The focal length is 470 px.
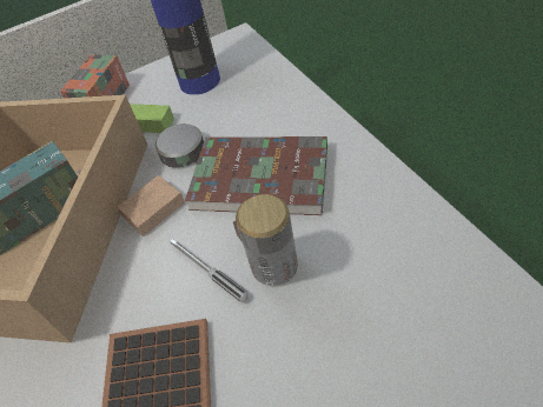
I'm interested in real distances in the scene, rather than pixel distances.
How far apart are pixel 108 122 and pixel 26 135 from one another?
0.246 meters

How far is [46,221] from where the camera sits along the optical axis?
0.758 meters

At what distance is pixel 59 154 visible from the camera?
72.6 centimetres

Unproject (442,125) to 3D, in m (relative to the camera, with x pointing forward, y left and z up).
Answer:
(1.705, -0.603, 0.283)

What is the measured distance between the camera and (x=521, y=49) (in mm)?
1905

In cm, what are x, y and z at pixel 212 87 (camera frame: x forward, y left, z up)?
(93.8, 12.1, 23.9)

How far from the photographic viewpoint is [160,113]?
861mm

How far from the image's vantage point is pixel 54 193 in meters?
0.737

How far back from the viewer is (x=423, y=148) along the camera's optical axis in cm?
164.7

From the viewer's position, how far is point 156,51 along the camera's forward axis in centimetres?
121.8

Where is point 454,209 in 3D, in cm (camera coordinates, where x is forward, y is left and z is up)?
(68.8, -25.5, -0.7)

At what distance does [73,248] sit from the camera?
629mm

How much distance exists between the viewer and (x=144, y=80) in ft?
3.265
